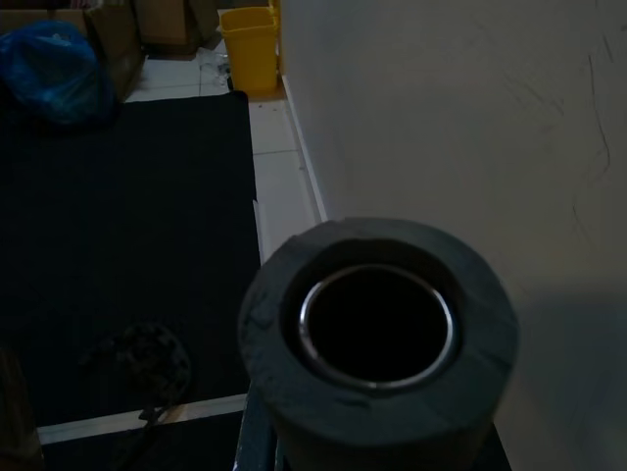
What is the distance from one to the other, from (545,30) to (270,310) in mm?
245

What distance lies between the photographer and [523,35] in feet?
0.80

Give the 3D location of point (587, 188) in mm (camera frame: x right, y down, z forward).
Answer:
(149, -23, 216)

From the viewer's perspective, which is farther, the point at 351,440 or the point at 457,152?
the point at 457,152

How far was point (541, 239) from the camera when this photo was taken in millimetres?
256

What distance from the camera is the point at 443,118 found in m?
0.35

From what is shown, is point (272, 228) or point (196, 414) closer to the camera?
point (196, 414)

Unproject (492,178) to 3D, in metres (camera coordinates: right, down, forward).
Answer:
(0.133, -0.039, 0.296)

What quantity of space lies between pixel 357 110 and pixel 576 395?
468 mm

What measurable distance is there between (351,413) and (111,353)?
90.3 cm

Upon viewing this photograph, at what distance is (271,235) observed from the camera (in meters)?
1.05

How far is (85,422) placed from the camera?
750 mm

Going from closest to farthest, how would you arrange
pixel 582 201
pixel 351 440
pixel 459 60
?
pixel 351 440 < pixel 582 201 < pixel 459 60

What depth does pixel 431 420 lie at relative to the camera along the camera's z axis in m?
0.07

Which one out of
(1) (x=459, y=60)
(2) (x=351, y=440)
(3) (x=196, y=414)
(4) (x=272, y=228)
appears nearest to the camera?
(2) (x=351, y=440)

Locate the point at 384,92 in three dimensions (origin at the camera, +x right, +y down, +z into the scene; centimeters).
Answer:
(8.6, -16.7, 48.2)

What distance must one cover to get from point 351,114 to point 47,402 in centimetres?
78.6

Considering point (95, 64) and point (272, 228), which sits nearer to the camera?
point (272, 228)

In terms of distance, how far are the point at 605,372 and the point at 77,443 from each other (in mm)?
837

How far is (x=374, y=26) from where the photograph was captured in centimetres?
48.2

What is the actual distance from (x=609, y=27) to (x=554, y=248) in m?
0.12

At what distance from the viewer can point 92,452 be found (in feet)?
2.36

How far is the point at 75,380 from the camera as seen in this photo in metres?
0.80
